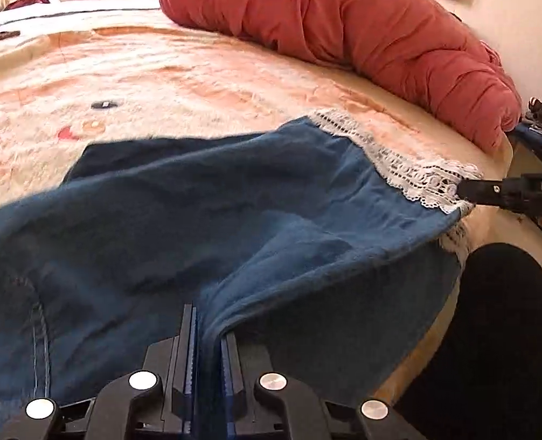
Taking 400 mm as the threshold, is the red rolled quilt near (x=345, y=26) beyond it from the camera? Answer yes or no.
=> Yes
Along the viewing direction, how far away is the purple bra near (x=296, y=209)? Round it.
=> There isn't a purple bra in this view.
